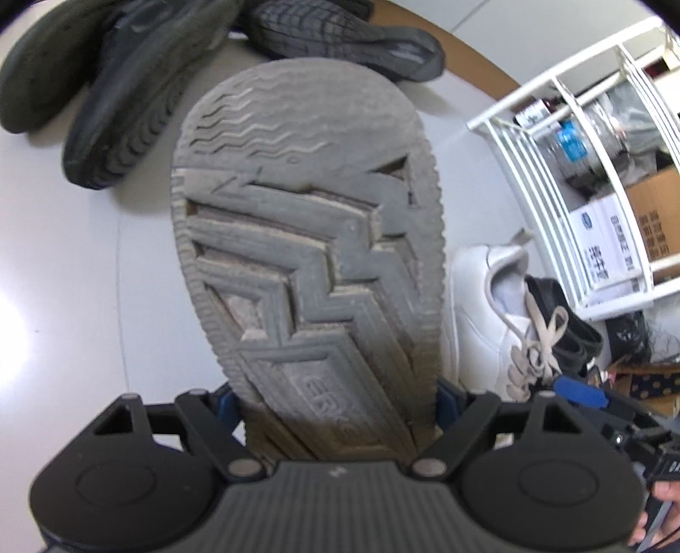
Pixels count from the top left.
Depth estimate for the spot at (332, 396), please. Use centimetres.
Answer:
9.4 centimetres
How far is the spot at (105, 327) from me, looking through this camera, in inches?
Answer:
5.8 inches
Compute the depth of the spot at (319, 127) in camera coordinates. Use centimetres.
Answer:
6.9 centimetres
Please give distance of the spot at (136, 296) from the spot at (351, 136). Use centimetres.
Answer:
16.7 centimetres
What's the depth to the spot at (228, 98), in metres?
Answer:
0.066 metres
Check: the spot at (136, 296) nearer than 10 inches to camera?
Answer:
yes
